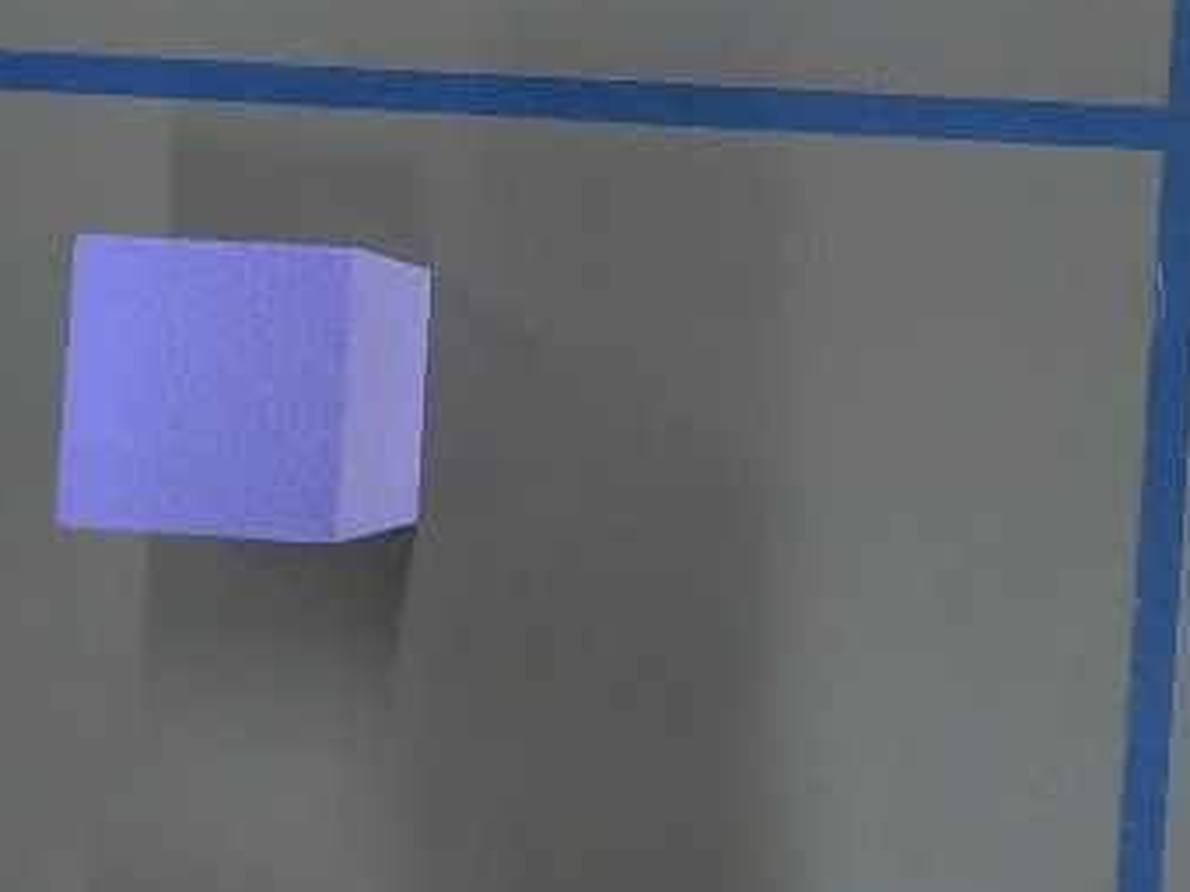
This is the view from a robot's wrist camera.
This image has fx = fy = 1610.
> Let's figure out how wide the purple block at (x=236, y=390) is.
Measured across, the purple block at (x=236, y=390) comes to 7.8 cm.
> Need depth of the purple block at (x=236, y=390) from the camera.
The purple block at (x=236, y=390) has a depth from the camera of 33.0 cm.
